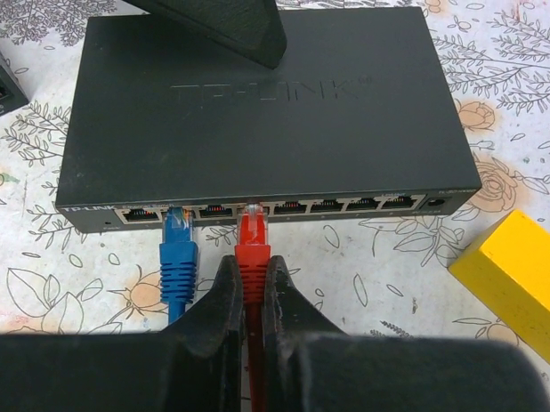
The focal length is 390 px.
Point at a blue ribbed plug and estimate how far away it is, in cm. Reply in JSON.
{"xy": [178, 249], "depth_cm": 13.6}
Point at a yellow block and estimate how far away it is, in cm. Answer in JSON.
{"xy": [547, 294], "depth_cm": 12.7}
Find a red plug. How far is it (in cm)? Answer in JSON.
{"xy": [251, 251], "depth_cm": 13.4}
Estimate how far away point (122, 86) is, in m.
0.157
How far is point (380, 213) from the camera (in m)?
0.160
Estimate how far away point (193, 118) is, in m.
0.151
